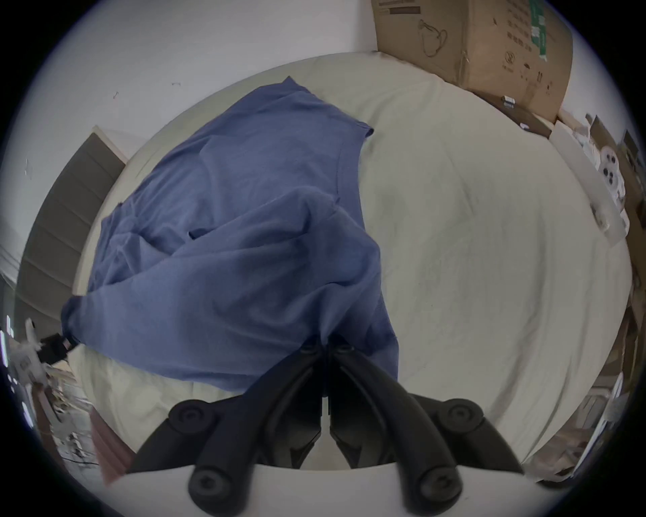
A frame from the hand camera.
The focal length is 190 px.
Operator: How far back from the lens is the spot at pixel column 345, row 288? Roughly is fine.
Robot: Roughly 0.12 metres
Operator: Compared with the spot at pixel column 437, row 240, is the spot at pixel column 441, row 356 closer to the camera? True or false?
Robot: True
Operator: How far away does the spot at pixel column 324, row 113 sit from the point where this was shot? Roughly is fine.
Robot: Roughly 0.20 metres
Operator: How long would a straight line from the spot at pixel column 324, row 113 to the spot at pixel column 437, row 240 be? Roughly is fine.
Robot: Roughly 0.21 metres
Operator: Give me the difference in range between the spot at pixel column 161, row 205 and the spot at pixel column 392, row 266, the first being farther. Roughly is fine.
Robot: Roughly 0.08 metres
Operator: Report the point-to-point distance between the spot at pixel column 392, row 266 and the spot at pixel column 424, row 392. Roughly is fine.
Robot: Roughly 0.09 metres
